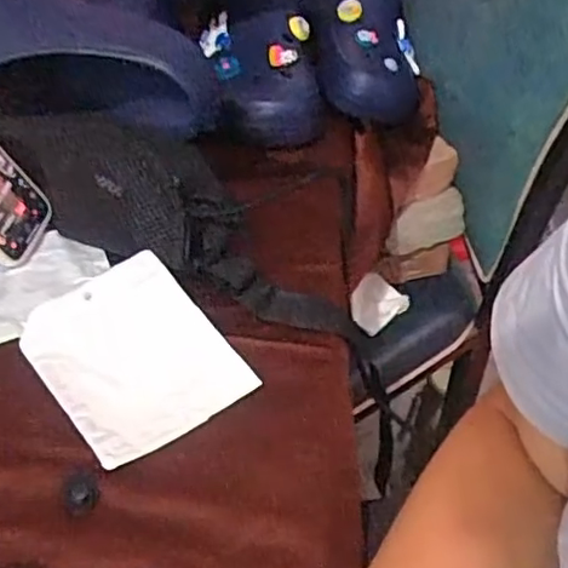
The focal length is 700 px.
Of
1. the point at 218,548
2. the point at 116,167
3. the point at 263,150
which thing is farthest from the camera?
the point at 263,150

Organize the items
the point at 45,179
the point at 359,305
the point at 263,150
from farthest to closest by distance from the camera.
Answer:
the point at 359,305 > the point at 263,150 > the point at 45,179

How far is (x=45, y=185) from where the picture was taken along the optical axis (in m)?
0.611

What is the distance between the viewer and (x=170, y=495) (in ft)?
1.372

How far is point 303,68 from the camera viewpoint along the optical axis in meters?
0.702

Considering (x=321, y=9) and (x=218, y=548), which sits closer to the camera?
(x=218, y=548)

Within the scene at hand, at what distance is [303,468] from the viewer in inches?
17.12

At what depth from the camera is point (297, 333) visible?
518 millimetres

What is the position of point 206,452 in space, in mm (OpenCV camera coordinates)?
(-49, 108, 441)

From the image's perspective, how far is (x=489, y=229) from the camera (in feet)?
2.434

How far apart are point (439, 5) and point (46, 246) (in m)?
0.448

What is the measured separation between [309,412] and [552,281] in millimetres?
205

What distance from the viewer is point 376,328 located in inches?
28.66

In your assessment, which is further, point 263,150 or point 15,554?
point 263,150

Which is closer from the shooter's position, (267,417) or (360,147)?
(267,417)

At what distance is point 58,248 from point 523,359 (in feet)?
1.297

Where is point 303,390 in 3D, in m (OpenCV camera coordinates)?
(0.013, 0.074, 0.479)

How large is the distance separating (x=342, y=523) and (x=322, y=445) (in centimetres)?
5.5

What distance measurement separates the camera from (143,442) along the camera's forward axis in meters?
0.450

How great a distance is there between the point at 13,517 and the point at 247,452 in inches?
5.69

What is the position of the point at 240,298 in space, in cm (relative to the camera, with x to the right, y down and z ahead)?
(-3.3, 1.2, 52.9)

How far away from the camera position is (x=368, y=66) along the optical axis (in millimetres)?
732

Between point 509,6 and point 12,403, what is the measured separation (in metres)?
0.511
